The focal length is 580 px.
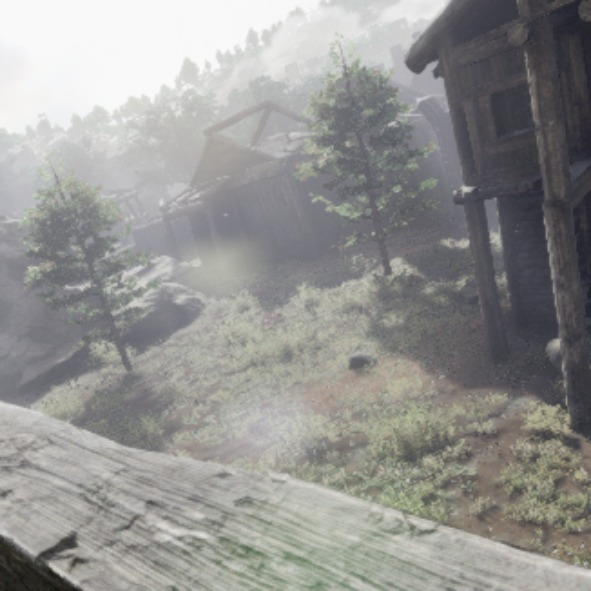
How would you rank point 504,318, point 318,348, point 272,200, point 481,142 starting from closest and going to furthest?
point 481,142 → point 504,318 → point 318,348 → point 272,200

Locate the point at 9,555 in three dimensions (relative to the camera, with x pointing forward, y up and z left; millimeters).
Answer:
(1192, -579, 634)

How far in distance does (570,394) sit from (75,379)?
58.7ft

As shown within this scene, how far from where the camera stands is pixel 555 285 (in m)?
10.8

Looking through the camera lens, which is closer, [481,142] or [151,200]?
[481,142]

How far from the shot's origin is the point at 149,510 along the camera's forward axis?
3.62 feet

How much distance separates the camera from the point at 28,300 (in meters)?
25.1

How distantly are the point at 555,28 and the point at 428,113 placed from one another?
755 inches

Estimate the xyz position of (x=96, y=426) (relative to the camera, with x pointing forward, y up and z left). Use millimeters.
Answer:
(16770, -4006, 6032)

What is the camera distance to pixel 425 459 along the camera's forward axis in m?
11.4

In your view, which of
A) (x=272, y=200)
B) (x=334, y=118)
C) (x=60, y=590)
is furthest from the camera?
(x=272, y=200)

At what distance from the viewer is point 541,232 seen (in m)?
15.4

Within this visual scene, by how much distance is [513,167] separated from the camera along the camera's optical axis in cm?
1296

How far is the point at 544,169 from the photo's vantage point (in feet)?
33.3

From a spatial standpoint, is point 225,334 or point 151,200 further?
point 151,200

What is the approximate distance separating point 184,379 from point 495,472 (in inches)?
443

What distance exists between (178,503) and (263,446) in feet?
42.8

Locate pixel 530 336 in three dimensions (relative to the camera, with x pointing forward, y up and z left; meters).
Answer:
(15.87, -1.15, -6.08)

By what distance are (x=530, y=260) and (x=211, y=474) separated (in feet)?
52.2

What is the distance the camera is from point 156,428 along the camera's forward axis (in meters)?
15.9

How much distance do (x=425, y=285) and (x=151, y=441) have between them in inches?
468

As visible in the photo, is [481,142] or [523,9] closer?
[523,9]

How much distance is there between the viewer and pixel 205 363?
66.1 feet
